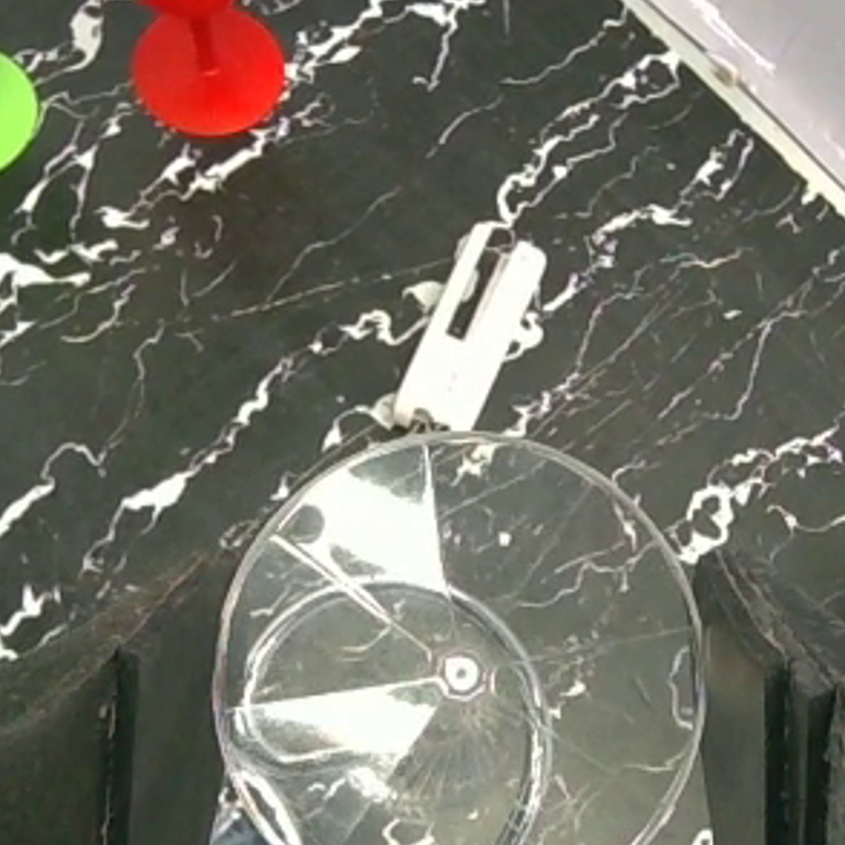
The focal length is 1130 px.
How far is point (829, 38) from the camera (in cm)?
57.0
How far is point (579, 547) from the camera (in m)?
0.163
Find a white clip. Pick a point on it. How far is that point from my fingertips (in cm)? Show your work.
Where the fingertips would meet: at (472, 569), depth: about 14.9 cm
White clip: at (452, 375), depth: about 51.0 cm
Ahead = object depth - fingertip depth = 51.0 - 14.9 = 36.1 cm
Right of the fingertips: about -2.8 cm
Down from the fingertips: about -4.7 cm
Straight-line distance = sqrt(ahead^2 + right^2 + down^2) = sqrt(36.1^2 + (-2.8)^2 + (-4.7)^2) = 36.5 cm
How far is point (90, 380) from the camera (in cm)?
51.0
